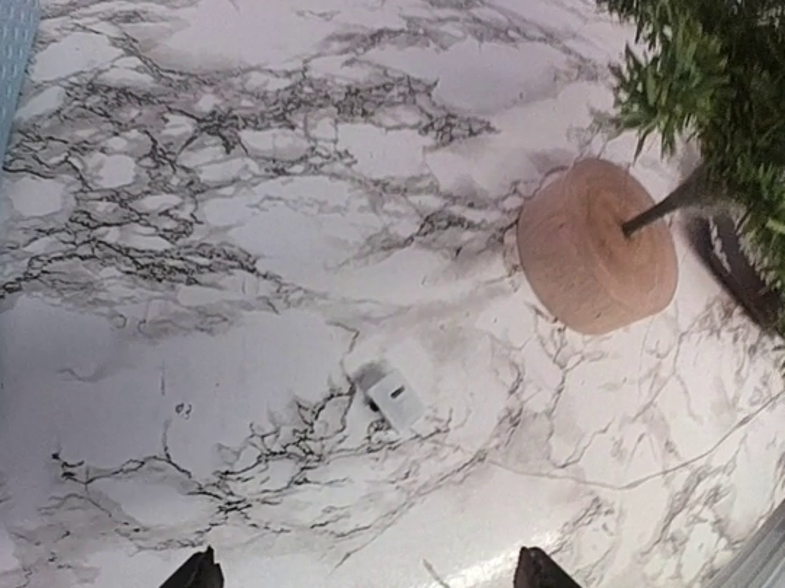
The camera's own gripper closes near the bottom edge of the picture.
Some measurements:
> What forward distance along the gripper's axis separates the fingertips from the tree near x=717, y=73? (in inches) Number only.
4.1
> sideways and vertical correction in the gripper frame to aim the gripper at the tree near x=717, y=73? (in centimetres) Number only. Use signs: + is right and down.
[+13.5, -11.7]
